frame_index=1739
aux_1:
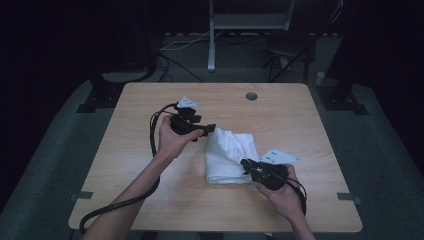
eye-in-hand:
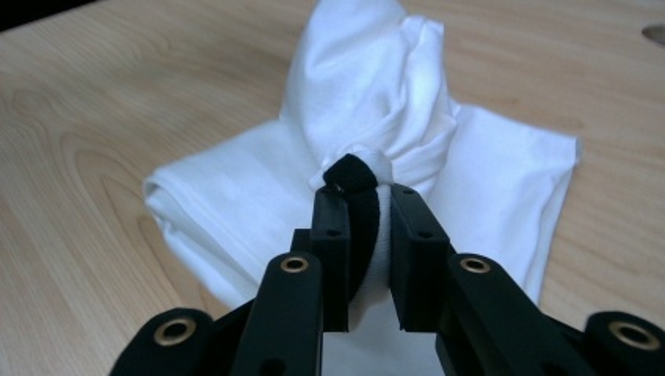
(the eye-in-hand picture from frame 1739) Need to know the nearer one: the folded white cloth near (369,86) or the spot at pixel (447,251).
The nearer one is the spot at pixel (447,251).

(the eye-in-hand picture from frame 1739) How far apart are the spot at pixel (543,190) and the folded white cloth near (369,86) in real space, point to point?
Estimated: 11.1 cm.

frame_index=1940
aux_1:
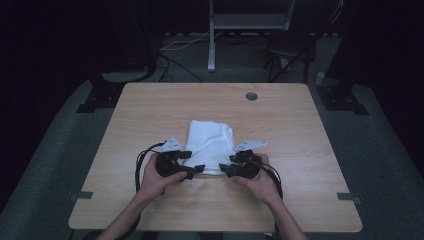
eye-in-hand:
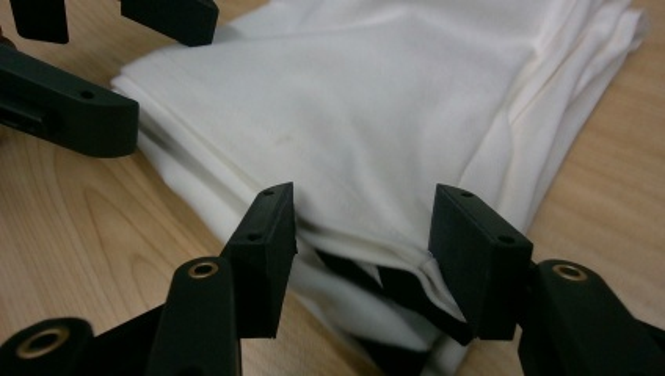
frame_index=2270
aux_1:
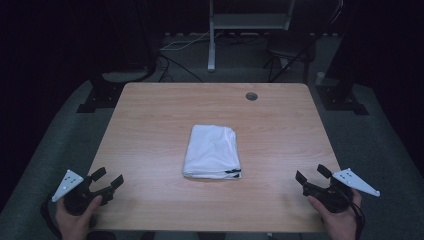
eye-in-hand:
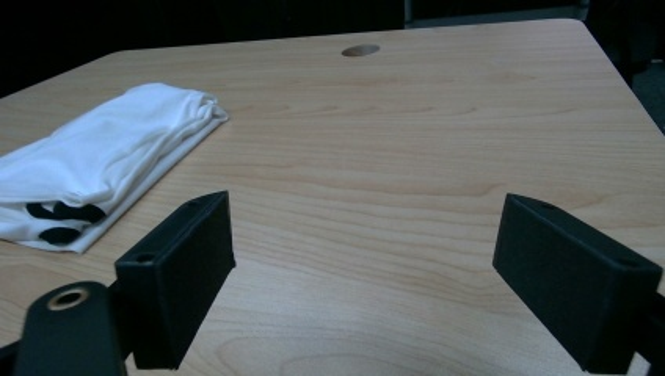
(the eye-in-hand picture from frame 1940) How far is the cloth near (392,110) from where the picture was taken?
Approximately 12.5 cm.

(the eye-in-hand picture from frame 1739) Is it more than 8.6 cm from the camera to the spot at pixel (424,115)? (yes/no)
yes

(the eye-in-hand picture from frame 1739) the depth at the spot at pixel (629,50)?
Roughly 27.3 cm from the viewpoint.

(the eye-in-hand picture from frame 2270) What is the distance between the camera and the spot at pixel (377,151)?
Around 24.3 cm.

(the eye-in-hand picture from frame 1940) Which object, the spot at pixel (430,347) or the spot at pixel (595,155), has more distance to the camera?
The spot at pixel (595,155) is further.

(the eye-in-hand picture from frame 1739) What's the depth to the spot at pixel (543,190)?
Roughly 18.1 cm.

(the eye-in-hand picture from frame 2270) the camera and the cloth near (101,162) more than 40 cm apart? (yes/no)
no

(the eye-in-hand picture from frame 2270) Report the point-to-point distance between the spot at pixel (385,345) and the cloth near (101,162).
That's roughly 24.0 cm.

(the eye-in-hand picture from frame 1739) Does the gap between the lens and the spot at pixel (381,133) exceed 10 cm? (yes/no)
yes

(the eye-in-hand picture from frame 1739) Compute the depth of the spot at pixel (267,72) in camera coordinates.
About 28.2 cm from the camera.

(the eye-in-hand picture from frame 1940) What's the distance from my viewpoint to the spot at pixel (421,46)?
Close to 14.6 cm.

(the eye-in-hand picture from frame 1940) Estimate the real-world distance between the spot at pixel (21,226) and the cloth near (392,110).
Straight line: 17.0 cm.

